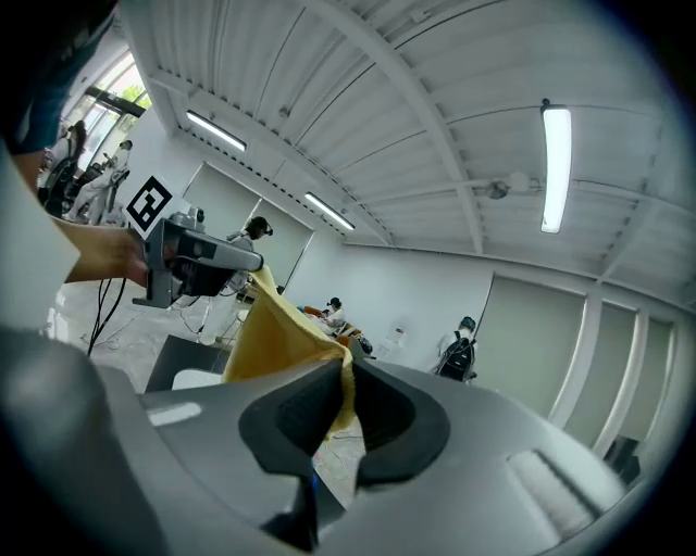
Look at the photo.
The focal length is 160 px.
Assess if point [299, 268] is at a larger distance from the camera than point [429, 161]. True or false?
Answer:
True.
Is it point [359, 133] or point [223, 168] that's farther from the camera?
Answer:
Point [223, 168].
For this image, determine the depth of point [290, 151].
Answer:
2.11 meters.
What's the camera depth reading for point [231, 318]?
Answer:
2.58 meters.
